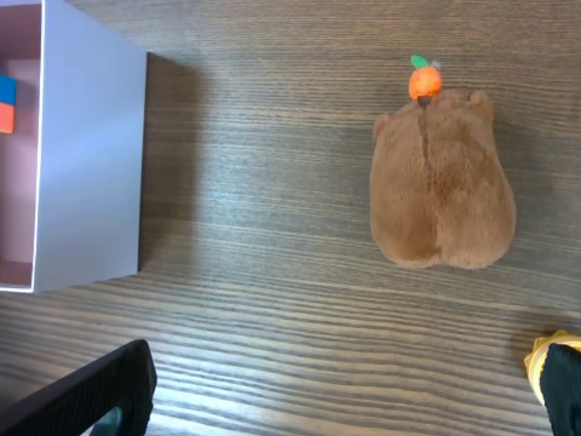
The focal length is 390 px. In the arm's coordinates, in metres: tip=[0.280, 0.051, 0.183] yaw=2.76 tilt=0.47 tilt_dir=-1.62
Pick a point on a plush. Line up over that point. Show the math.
Plush: pixel (442, 195)
Going straight down, the gripper lands at: (396, 268)
Error right in the image ~ 0.029 m
Error up in the image ~ 0.047 m
Image right, in the arm's axes = (cos(yaw), sin(yaw)) = (cos(2.76), sin(2.76)) = (-0.928, 0.372)
Image up, in the arm's axes = (-sin(yaw), cos(yaw)) = (-0.372, -0.928)
Move = error right * image right + error up * image up = 0.029 * (-0.928, 0.372) + 0.047 * (-0.372, -0.928) = (-0.044, -0.033) m
Target = tip + move = (0.280, 0.051) + (-0.044, -0.033) = (0.236, 0.018) m
Distance to move = sqrt((-0.044)**2 + (-0.033)**2) = 0.055 m
Lined up before the move (within 0.02 m)? 0.055 >= 0.02, so no
